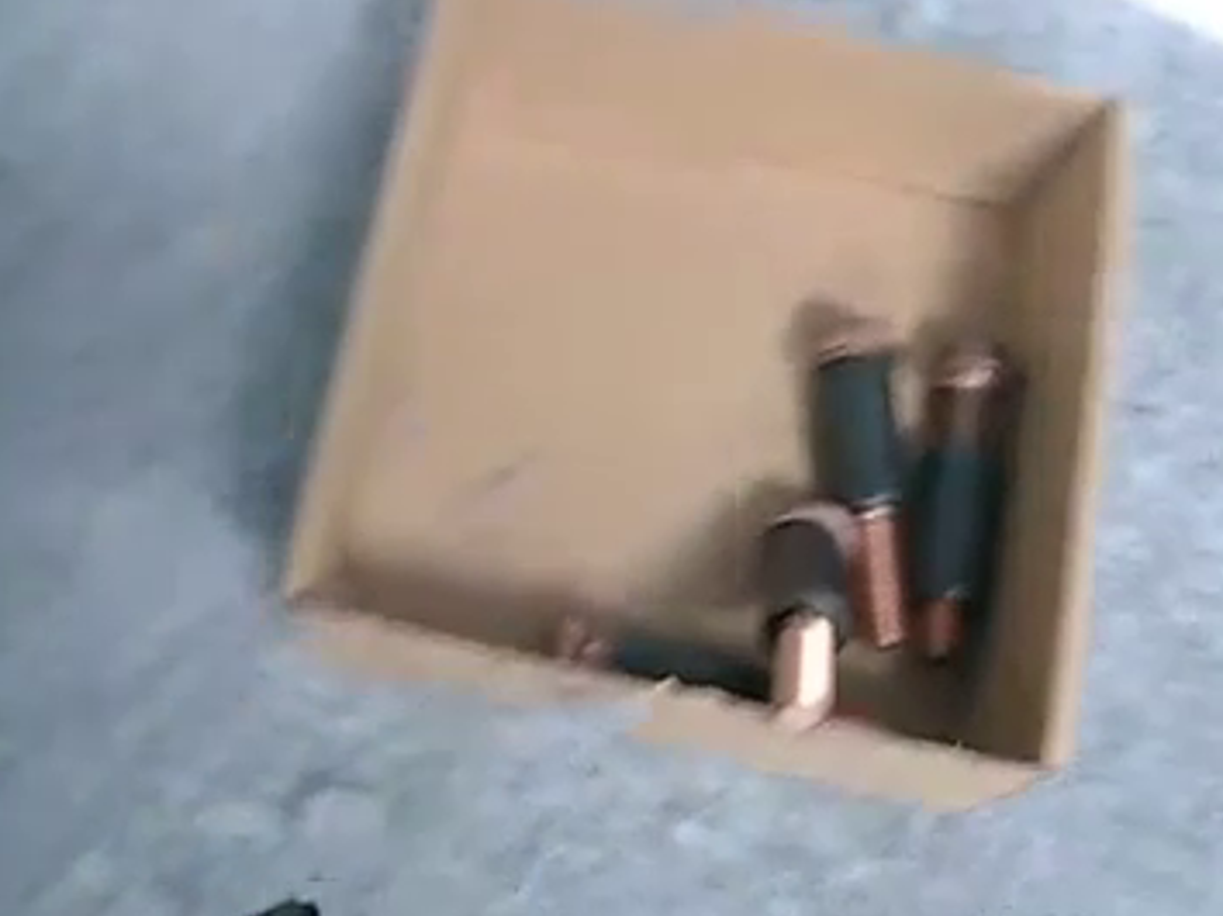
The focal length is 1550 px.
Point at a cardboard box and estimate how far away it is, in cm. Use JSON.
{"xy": [613, 281], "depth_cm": 36.7}
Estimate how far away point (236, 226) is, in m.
0.368
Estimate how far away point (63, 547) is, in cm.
34.5
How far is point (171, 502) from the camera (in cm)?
34.9
